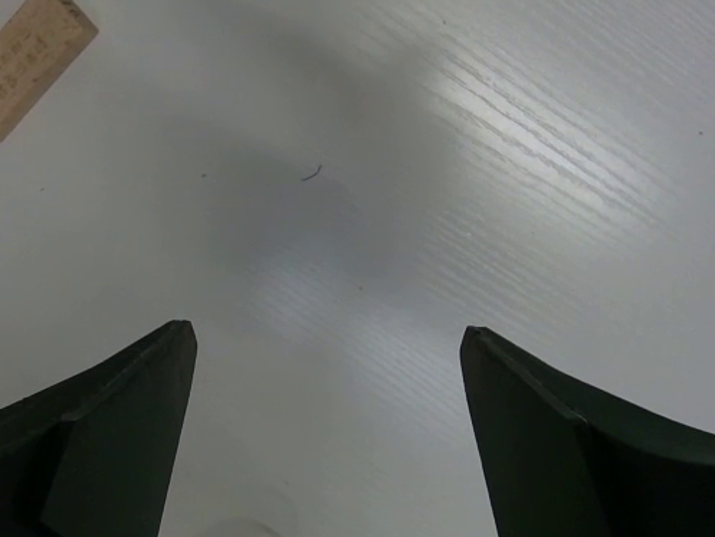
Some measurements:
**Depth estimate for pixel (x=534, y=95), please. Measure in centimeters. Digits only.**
23.4

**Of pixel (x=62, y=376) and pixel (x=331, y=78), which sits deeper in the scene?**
pixel (x=62, y=376)

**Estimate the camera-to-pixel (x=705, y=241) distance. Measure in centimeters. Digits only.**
24.7

